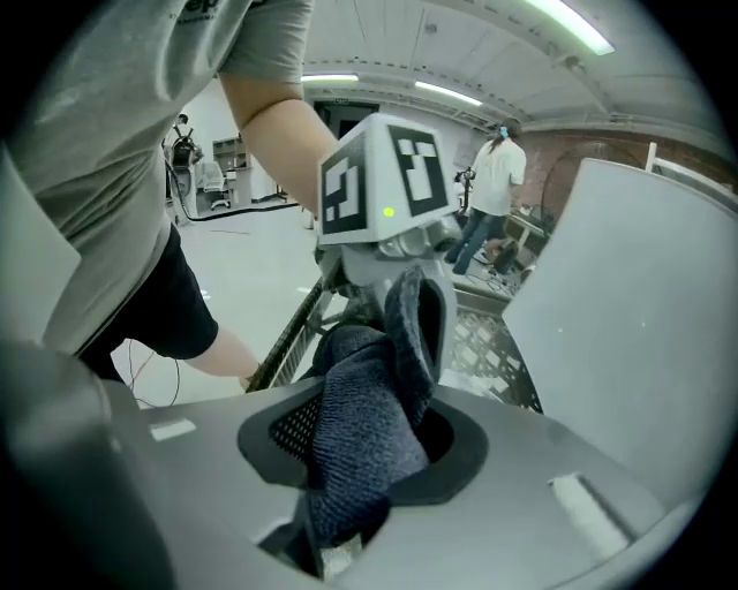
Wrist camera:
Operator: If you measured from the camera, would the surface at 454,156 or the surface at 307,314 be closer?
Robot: the surface at 307,314
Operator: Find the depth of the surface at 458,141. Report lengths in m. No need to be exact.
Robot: ~3.5 metres
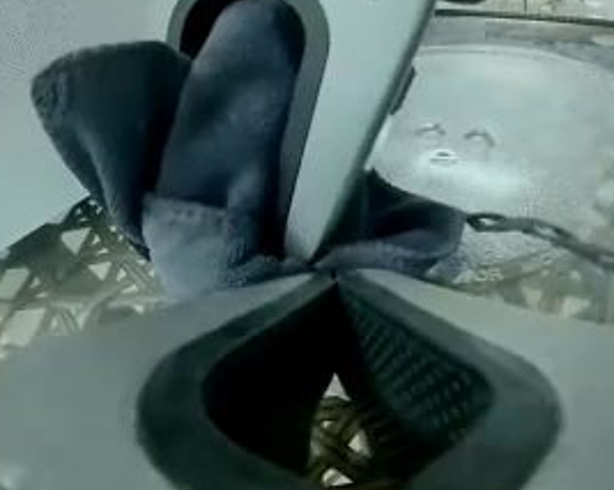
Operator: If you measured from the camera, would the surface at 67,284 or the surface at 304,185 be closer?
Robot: the surface at 304,185
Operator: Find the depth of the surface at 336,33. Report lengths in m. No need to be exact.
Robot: ~0.1 metres
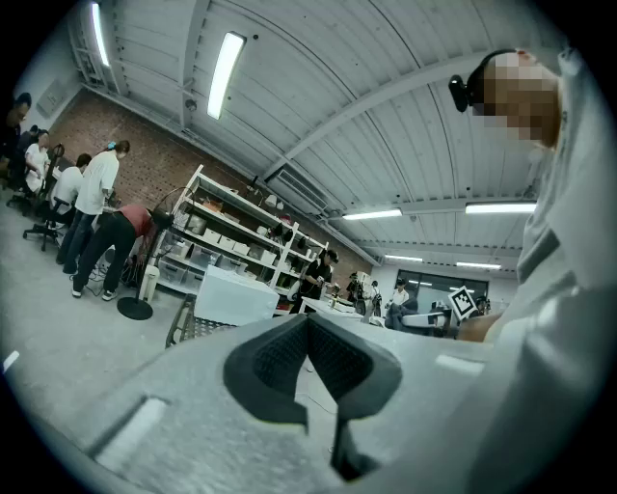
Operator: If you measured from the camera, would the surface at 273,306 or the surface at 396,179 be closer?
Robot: the surface at 273,306
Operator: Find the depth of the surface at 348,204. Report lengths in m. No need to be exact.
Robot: ~3.3 metres
